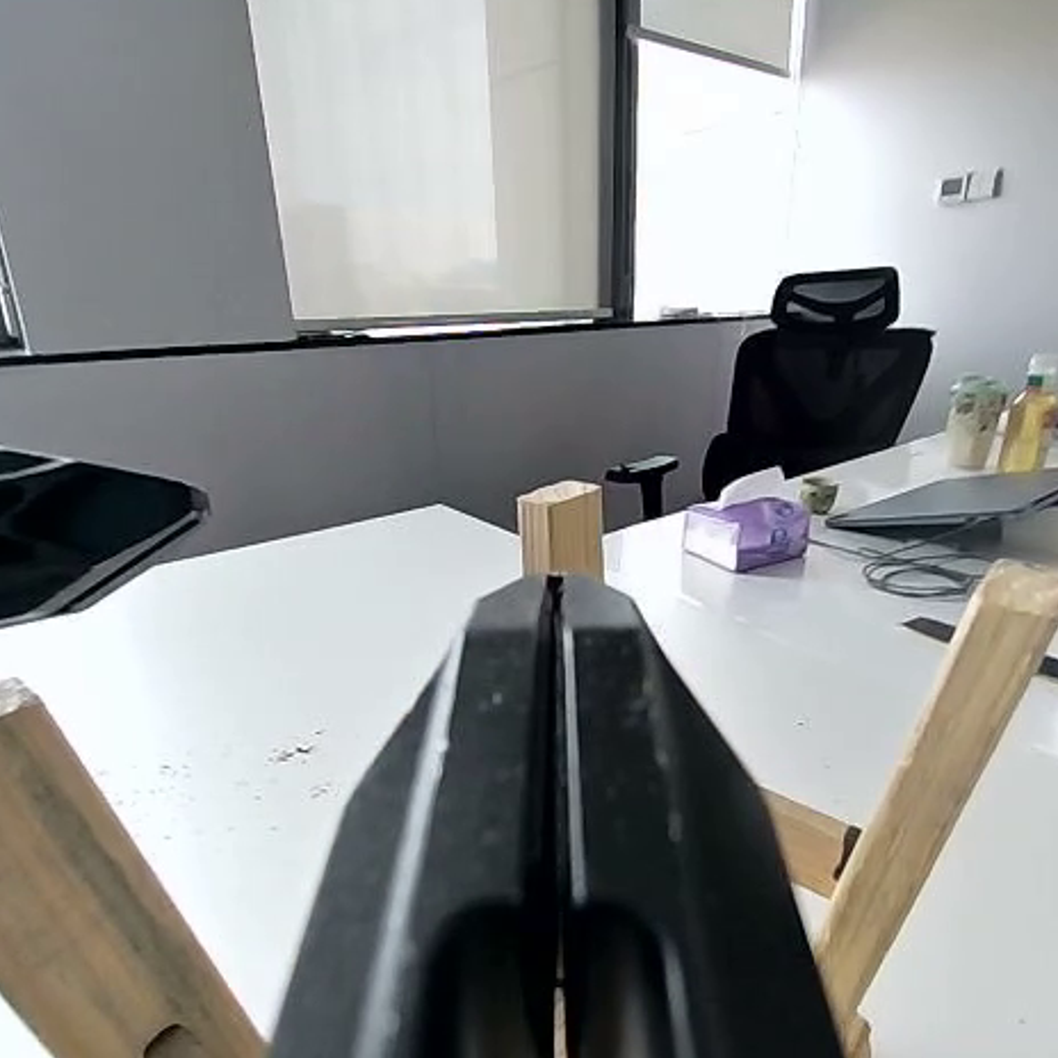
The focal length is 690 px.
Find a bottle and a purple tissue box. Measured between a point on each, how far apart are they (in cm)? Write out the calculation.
Bottle: pixel (1036, 409), depth ≈ 106.4 cm
Purple tissue box: pixel (742, 536), depth ≈ 75.0 cm
Offset in the image plane ≈ 56.5 cm
Depth offset = 106.4 - 75.0 = 31.4 cm
Straight-line distance = sqrt(offset in the image plane^2 + depth offset^2) = sqrt(56.5^2 + 31.4^2) = 64.6 cm
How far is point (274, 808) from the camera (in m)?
0.41
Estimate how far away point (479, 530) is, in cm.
84.9
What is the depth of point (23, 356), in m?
1.16
